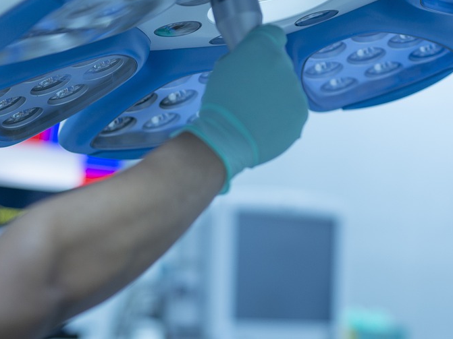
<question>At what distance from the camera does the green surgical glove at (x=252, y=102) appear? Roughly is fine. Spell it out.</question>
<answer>One hundred nineteen centimetres.</answer>
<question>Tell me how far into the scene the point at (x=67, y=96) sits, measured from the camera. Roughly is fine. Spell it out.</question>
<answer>One hundred twenty-seven centimetres.</answer>
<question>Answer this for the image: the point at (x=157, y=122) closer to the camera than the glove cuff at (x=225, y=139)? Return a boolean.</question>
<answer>False</answer>
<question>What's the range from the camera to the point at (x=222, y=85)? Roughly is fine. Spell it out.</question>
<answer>One hundred nineteen centimetres.</answer>
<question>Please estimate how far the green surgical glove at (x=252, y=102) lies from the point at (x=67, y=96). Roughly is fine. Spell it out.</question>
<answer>Twenty-one centimetres.</answer>
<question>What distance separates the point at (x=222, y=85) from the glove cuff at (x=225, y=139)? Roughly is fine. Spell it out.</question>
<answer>Five centimetres.</answer>
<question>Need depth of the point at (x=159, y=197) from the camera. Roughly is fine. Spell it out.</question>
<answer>One hundred eleven centimetres.</answer>
